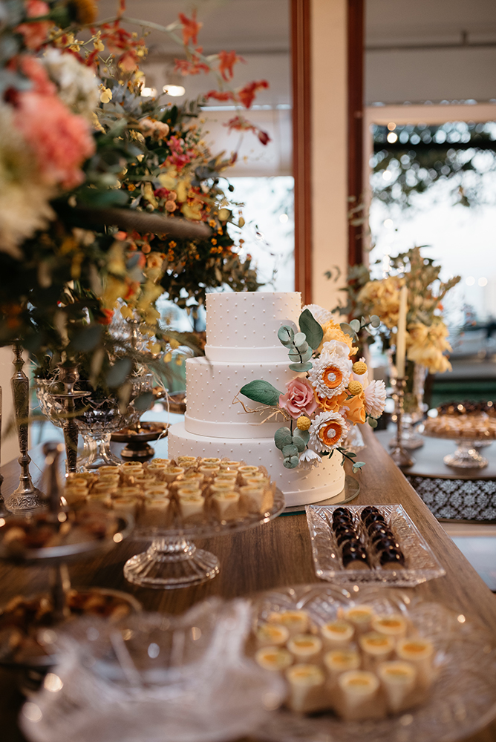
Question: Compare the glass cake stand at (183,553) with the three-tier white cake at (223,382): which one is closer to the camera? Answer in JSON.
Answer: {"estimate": "glass cake stand"}

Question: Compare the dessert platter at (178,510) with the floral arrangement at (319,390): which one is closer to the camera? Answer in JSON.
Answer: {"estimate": "dessert platter"}

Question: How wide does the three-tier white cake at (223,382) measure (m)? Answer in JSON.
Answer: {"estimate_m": 0.23}

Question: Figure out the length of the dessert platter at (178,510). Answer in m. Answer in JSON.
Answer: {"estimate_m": 0.28}

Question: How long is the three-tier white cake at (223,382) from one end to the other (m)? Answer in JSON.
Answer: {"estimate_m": 0.37}

